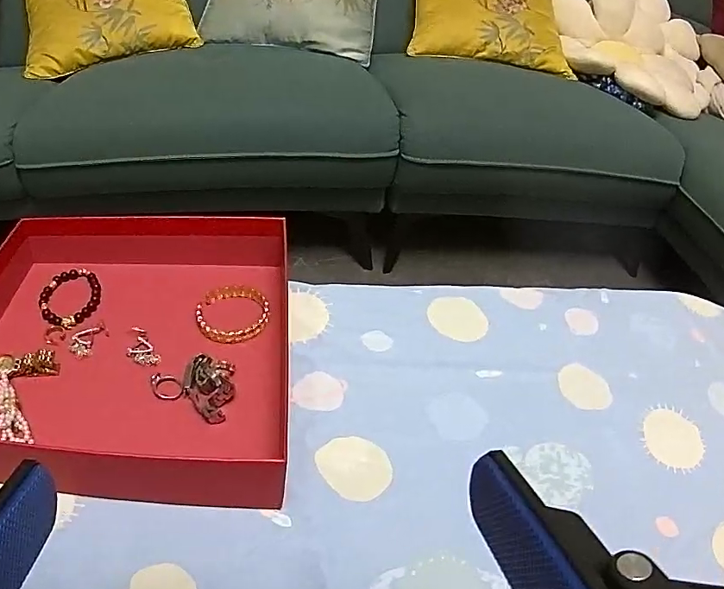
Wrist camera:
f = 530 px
Which sits closer to the camera, the spot at [488, 485] or the spot at [276, 41], in this frame?
That's the spot at [488, 485].
Which sits closer to the camera, the spot at [106, 437] or the spot at [478, 27], in this frame?
That's the spot at [106, 437].
Which sits closer to the camera, the spot at [330, 497] or the spot at [539, 148], in this frame?
That's the spot at [330, 497].
What's the depth to the spot at [604, 107]? A rough figure will do.
That's 1.05 metres.
